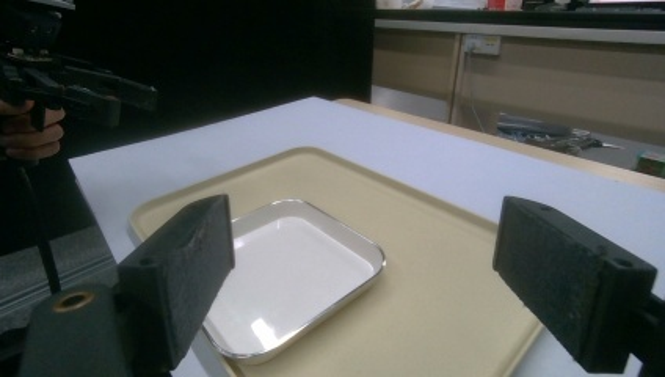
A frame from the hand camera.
- more distant: point (237, 161) or point (551, 245): point (237, 161)
- point (334, 319) depth from viewpoint: 25.8 cm
- depth to point (374, 338): 24.2 cm
- depth reading for point (123, 167): 50.2 cm
- true distance point (374, 338) to point (551, 245): 19.2 cm
- depth of point (359, 324): 25.2 cm
- estimated depth of point (22, 110): 32.4 cm
- distance between point (123, 167) and point (359, 324): 43.5 cm
